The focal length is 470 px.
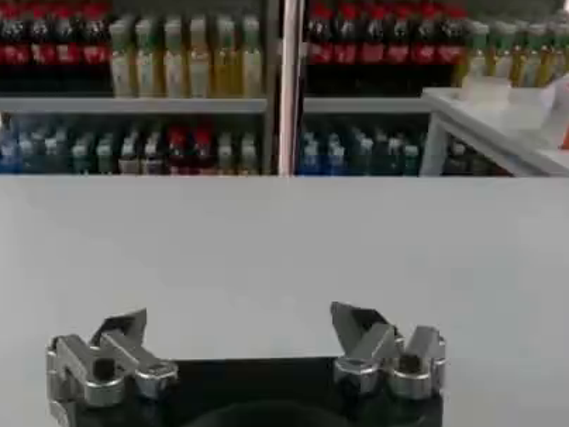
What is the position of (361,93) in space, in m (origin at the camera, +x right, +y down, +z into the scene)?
(0.212, -0.337, 1.353)

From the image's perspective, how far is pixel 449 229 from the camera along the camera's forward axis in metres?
0.516

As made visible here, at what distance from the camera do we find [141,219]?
49.2 cm

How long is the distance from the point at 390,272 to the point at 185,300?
18.5 cm

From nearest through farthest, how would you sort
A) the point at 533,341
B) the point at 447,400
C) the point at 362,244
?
the point at 447,400, the point at 533,341, the point at 362,244

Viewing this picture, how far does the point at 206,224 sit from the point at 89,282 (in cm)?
14.5

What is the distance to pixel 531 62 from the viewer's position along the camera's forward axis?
1.384 metres

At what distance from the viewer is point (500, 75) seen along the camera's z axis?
138.3cm

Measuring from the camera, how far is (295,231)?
1.598ft

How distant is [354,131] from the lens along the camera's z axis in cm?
150.5

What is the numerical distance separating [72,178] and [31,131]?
3.440 feet

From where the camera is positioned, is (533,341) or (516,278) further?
(516,278)

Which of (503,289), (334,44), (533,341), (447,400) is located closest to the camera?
(447,400)

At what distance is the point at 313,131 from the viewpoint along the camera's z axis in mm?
1560

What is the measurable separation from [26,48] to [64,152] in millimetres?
303

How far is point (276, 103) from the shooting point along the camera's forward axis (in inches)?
49.18

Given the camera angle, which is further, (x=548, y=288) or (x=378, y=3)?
(x=378, y=3)

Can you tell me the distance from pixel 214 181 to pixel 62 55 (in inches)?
34.86

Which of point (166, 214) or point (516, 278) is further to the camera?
point (166, 214)

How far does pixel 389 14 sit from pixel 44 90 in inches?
38.71

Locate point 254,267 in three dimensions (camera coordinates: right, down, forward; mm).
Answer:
(-29, 49, 423)

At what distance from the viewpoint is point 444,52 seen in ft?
4.396

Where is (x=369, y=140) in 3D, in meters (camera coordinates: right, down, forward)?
(0.249, -0.218, 1.434)
